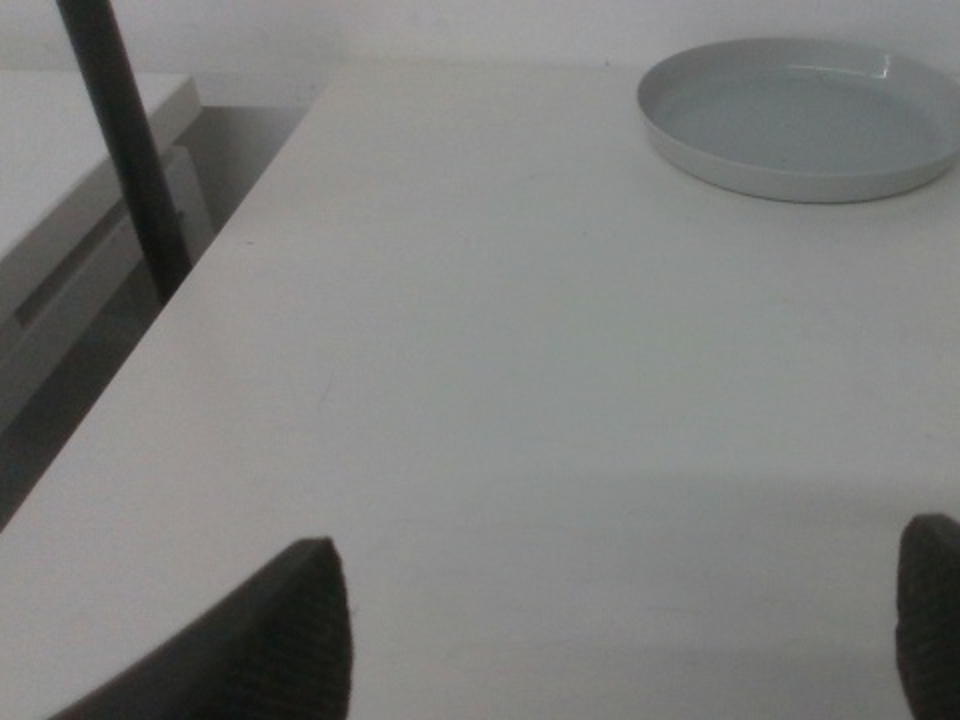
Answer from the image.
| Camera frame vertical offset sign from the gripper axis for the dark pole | up |
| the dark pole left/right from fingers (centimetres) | left: 19.8 |
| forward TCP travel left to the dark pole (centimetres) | 28.5 |
